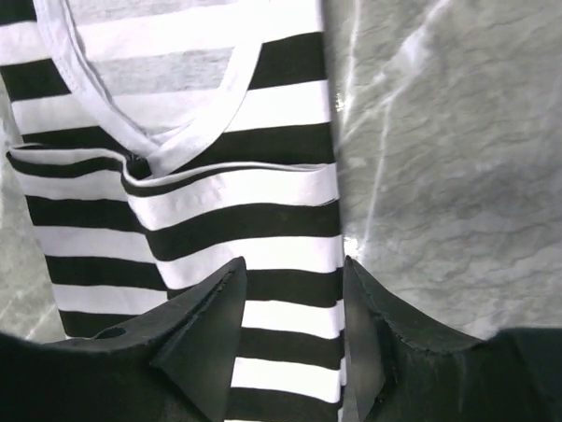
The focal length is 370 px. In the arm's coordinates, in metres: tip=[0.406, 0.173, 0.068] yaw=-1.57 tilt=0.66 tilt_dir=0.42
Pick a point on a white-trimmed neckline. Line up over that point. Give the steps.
White-trimmed neckline: at (188, 140)
Spot straight below the gripper: (320, 237)
Error right in the image ~ -0.075 m
Error up in the image ~ 0.047 m
Image right, in the arm's axes = (cos(yaw), sin(yaw)) = (cos(-1.57), sin(-1.57)) = (0.001, -1.000)
Image up, in the arm's axes = (-sin(yaw), cos(yaw)) = (1.000, 0.001)
Move = error right * image right + error up * image up = -0.075 * (0.001, -1.000) + 0.047 * (1.000, 0.001) = (0.047, 0.075) m
Goal = tip + move = (0.406, 0.173) + (0.047, 0.075) = (0.453, 0.248) m
Distance to move = sqrt(0.047**2 + 0.075**2) = 0.089 m
Lined up already (within 0.02 m)? 0.089 >= 0.02, so no
